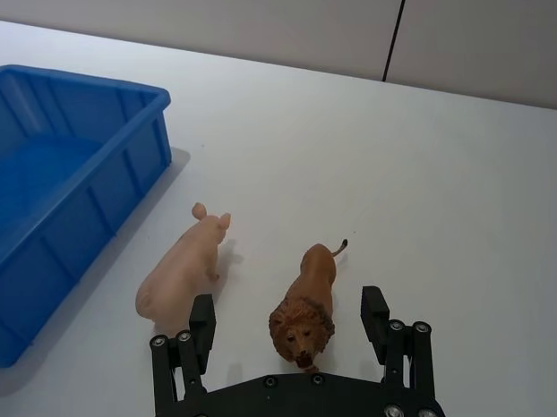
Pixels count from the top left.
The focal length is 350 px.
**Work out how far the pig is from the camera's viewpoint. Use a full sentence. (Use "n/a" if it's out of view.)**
The camera sees the pig at a depth of 211 mm.

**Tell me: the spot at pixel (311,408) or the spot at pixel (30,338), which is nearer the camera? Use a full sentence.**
When the spot at pixel (311,408) and the spot at pixel (30,338) are compared by distance to the camera, the closer is the spot at pixel (311,408).

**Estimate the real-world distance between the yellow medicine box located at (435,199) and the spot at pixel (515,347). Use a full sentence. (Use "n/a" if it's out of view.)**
n/a

